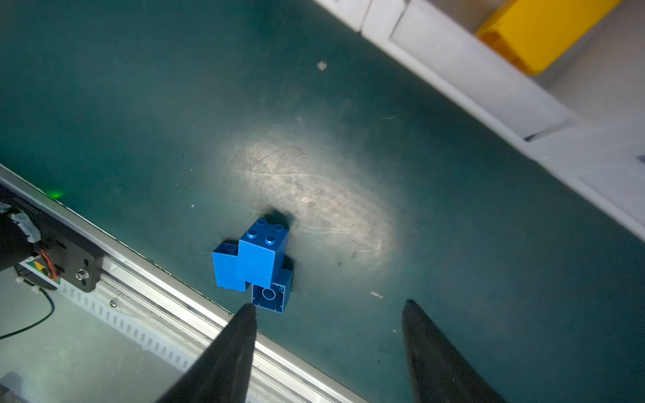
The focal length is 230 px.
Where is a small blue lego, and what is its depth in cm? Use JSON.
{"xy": [225, 254], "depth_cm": 21.6}
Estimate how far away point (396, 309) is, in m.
0.213
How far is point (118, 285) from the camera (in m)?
0.284
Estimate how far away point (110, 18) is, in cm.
17.7
